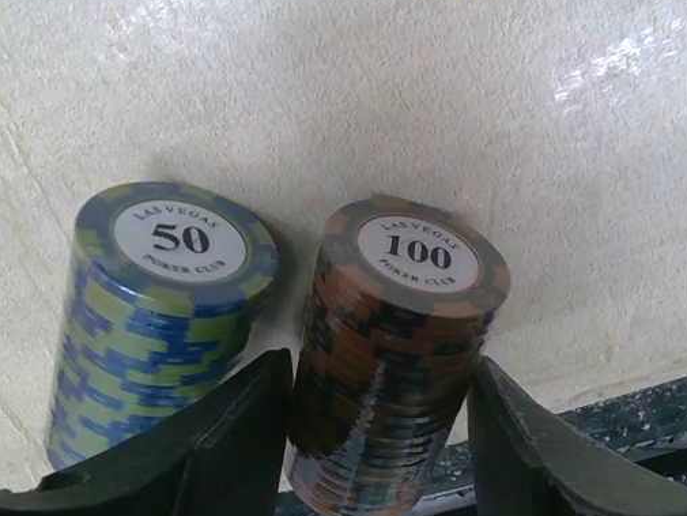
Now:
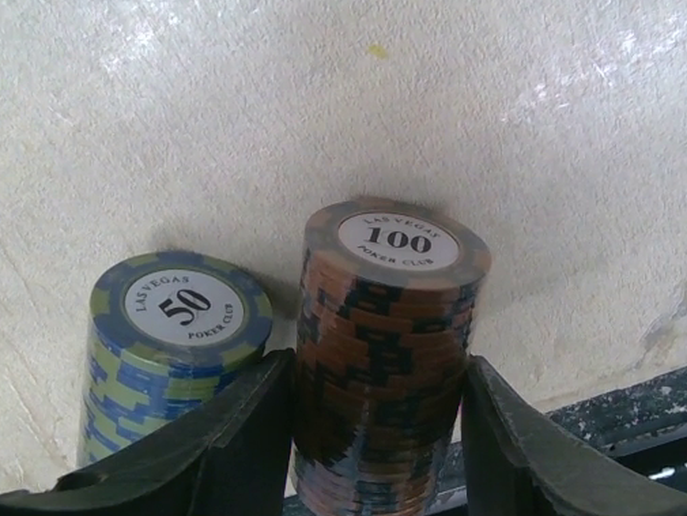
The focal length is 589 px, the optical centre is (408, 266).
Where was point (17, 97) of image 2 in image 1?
[70, 27]
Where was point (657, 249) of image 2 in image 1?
out of view
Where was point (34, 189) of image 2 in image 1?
[83, 133]
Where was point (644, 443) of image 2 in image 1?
out of view
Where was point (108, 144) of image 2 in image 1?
[166, 84]
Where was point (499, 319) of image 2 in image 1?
[574, 293]
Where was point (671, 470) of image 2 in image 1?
out of view
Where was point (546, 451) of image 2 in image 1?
on the gripper
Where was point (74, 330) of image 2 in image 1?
hidden
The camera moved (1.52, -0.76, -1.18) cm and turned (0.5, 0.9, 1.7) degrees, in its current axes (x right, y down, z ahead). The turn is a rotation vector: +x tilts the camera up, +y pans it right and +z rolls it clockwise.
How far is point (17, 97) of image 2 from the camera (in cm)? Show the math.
In image 1: (70, 27)
Lens distortion: small
Corrected for the turn = (70, 27) rotated by (-0.5, -0.9, -1.7) degrees = (52, 41)
Parallax in y = 41 - 97 = -56 px
Pixels from centre = 41 - 266 = -225 px
Depth = (focal length · move down - pixels from centre · move ahead) / parallax = (589 · (-0.76) - (-225) · (-1.18)) / (-56) = (-447.64 - 265.5) / (-56) = -713.14 / (-56) = 12.7 cm
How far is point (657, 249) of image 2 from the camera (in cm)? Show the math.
In image 1: out of view, so can't triangulate
Estimated depth ≈ 15.1 cm
